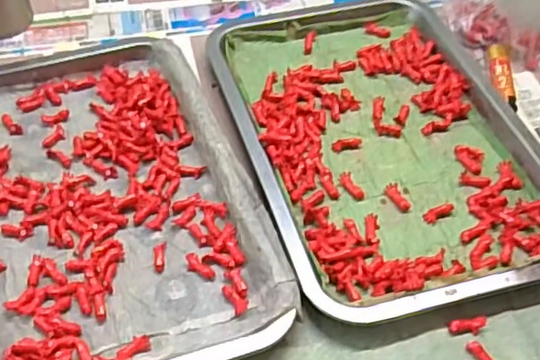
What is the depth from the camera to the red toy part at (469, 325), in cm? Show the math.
Opposite edges: (447, 327), (487, 321)
Actual size across the view ≈ 2.5 cm
Size in the image = √((487 - 447)² + (327 - 321)²) = 40 px
Focal length ≈ 600 px
Distance from the camera = focal length · actual size / size in the image = 600 · 2.5 / 40 = 37.5 cm
